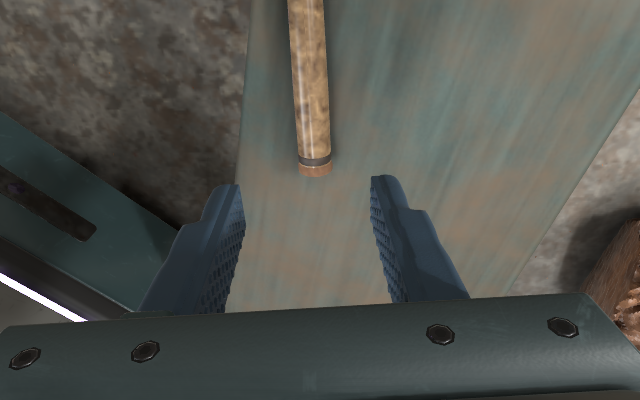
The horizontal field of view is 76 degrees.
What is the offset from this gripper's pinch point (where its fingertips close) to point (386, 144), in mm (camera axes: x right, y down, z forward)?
(43, -32, 67)

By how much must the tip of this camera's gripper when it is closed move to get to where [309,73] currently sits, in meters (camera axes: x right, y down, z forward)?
(0.000, -0.061, 0.031)

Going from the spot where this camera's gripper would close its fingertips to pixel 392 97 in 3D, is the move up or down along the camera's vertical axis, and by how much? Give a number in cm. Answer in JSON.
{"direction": "up", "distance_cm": 5.5}

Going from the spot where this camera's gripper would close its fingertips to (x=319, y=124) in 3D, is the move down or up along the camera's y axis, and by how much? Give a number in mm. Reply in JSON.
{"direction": "up", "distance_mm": 39}

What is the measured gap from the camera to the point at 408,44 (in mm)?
201

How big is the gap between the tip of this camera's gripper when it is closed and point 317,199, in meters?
0.09

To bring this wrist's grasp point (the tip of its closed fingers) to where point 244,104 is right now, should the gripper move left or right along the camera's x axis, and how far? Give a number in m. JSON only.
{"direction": "left", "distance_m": 0.037}

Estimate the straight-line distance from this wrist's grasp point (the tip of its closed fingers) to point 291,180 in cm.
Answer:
8.7

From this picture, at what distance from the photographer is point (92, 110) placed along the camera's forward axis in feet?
1.34

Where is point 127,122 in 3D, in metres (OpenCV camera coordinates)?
(-0.196, -0.079, 0.414)

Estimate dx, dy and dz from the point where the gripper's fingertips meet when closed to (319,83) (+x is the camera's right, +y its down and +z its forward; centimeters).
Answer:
(0.5, -5.8, 3.5)

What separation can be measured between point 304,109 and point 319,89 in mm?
12

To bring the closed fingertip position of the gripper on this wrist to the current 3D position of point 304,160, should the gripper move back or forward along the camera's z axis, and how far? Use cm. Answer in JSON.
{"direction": "forward", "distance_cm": 5.6}

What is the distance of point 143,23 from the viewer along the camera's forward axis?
360 mm

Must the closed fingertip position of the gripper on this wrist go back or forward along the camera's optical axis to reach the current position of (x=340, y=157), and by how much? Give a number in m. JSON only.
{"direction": "forward", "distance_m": 0.074}

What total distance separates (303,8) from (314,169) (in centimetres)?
7.9

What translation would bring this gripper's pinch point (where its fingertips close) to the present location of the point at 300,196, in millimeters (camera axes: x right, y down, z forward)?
(-7, -3, 91)

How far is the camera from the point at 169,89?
39.1 centimetres

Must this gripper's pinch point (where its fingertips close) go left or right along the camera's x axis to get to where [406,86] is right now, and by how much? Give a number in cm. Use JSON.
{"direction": "right", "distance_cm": 5.0}
